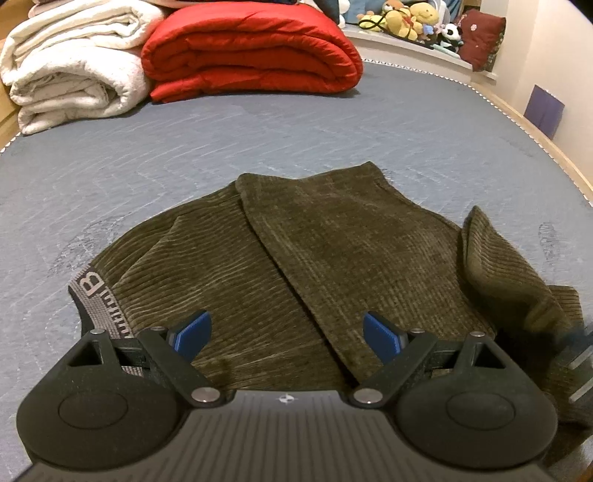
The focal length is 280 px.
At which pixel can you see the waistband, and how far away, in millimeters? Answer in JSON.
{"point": [93, 297], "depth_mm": 234}
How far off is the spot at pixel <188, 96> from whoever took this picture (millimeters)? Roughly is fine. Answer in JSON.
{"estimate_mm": 623}
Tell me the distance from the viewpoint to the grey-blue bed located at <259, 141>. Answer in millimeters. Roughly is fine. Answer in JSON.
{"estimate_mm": 482}
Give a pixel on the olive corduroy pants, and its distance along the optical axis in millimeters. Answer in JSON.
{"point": [297, 267], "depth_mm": 281}
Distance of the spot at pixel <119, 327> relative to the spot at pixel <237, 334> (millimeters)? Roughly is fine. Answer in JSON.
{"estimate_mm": 118}
